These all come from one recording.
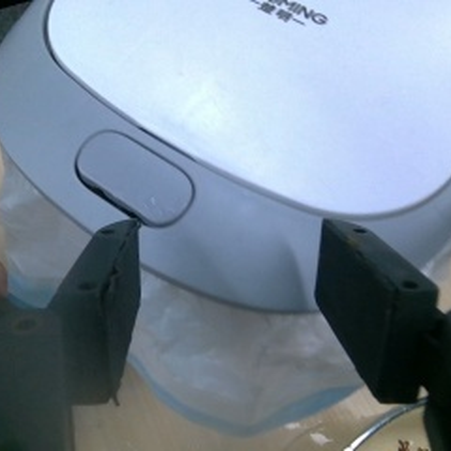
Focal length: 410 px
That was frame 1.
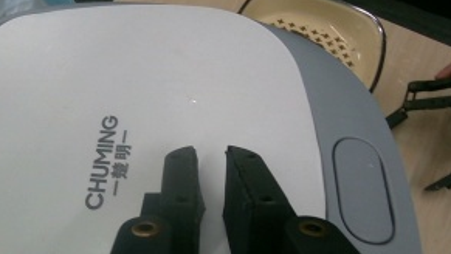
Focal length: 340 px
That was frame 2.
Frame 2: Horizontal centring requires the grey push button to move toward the left.
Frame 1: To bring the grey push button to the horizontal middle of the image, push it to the right.
